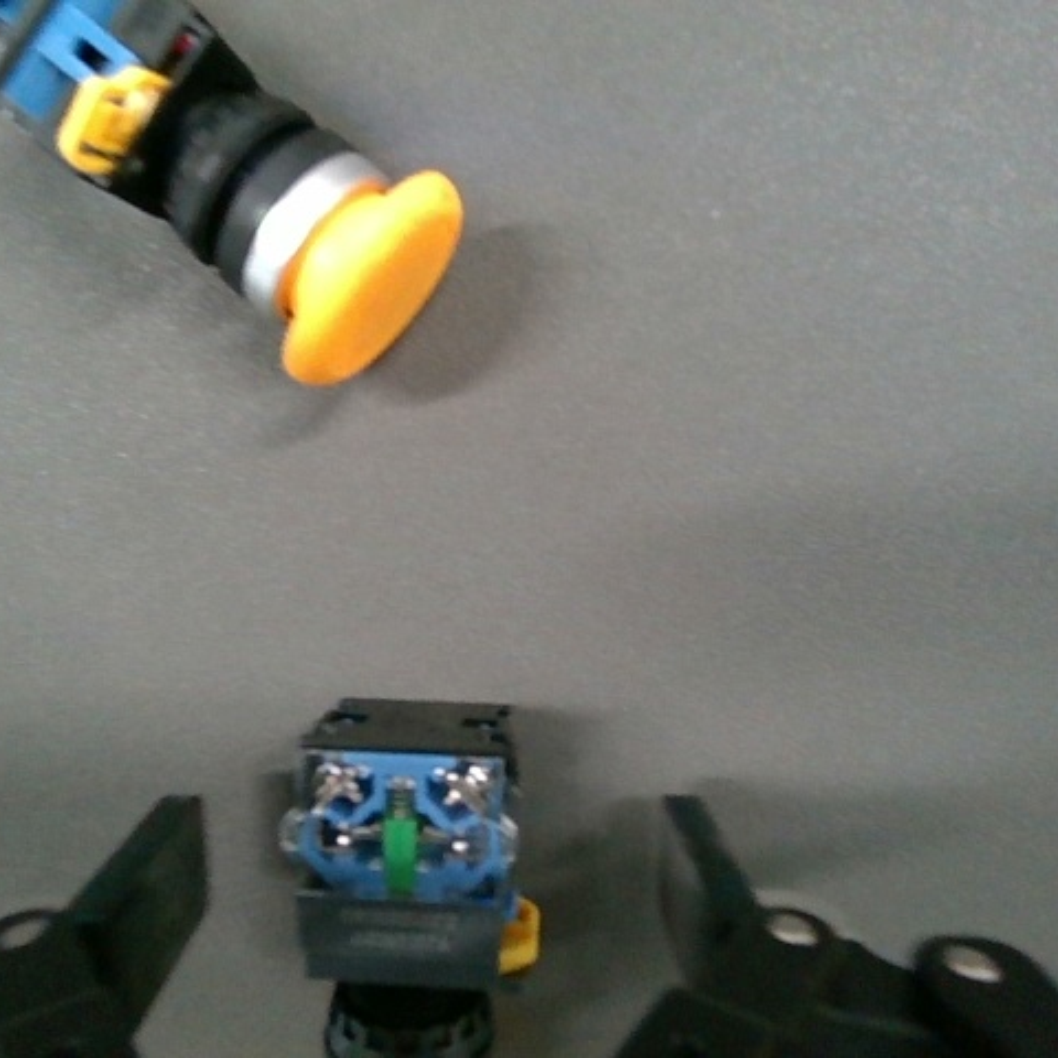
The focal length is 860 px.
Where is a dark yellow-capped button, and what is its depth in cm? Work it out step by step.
Position in the image: (364, 274)
Endpoints: (286, 371), (442, 177)
Apparent size = √((442 - 286)² + (371 - 177)²) = 249 px
Actual size ≈ 3.6 cm
Depth = focal length · actual size / apparent size = 860 · 3.6 / 249 = 12.4 cm
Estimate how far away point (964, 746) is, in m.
0.149
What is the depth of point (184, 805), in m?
0.146
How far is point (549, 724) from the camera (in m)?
0.154
